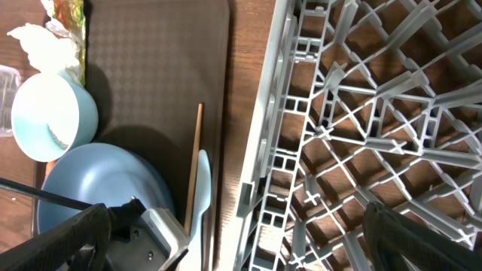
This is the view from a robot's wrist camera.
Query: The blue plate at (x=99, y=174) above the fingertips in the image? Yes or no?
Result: Yes.
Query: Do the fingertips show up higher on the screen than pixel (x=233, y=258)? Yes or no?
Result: Yes.
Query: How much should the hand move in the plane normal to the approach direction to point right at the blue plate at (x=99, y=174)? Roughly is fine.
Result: The gripper should go 8 inches to the left and 5 inches down.
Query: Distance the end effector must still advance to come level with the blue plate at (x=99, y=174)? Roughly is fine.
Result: 9 inches in the pointing direction.
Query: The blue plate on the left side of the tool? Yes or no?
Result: Yes.
